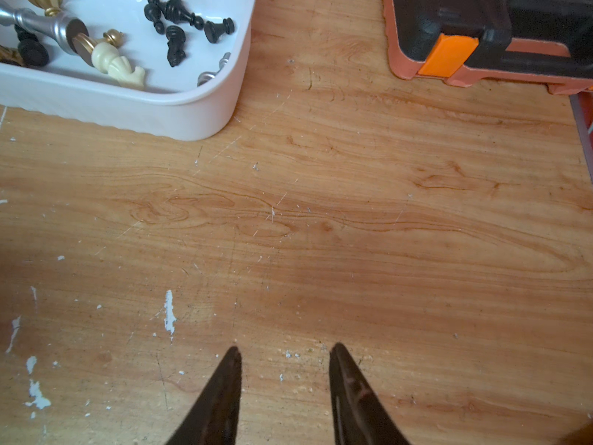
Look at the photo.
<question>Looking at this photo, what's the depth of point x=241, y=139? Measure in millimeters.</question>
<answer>228</answer>
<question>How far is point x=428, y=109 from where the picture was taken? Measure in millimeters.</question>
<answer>262</answer>
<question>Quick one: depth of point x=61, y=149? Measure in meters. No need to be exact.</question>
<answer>0.20</answer>
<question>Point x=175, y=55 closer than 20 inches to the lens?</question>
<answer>yes</answer>
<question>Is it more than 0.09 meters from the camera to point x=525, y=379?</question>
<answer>yes</answer>
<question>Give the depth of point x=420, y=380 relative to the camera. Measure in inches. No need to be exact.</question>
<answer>8</answer>
